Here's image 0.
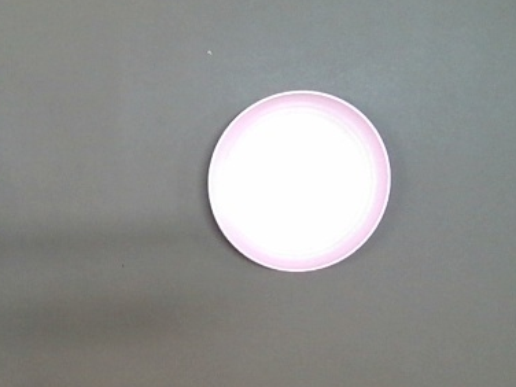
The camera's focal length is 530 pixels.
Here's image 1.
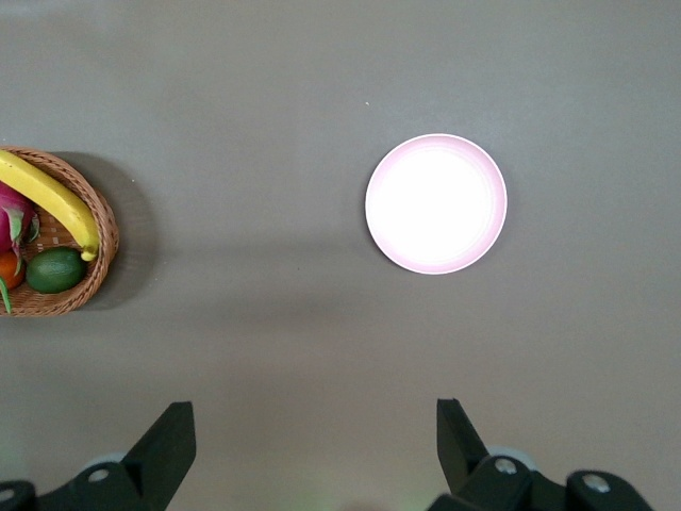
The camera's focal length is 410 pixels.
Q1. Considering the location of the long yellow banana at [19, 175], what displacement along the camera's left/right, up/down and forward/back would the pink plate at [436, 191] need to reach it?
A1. 573 mm left, 19 mm up, 32 mm back

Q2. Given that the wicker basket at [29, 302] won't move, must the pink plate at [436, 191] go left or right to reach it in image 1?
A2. Left

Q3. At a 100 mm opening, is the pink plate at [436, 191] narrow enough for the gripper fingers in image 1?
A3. No

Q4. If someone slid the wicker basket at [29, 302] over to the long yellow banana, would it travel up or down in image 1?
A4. Up

